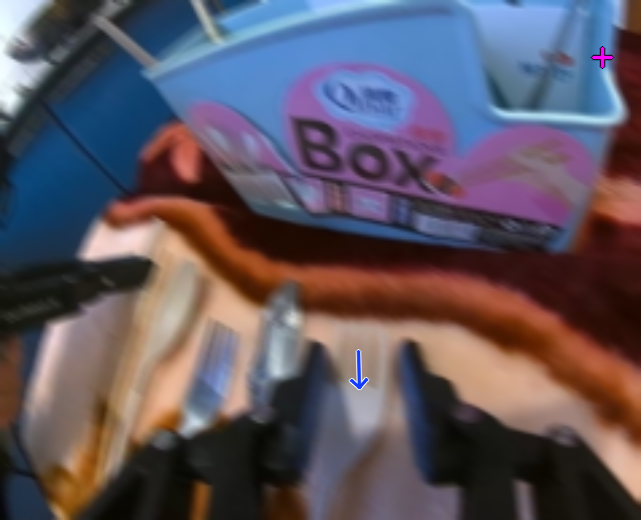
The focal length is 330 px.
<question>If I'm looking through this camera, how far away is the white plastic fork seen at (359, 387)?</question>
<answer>That's 120 mm.</answer>
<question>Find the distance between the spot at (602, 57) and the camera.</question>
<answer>Looks like 69 mm.</answer>
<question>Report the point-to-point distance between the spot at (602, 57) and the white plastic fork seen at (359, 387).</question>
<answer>It's about 157 mm.</answer>
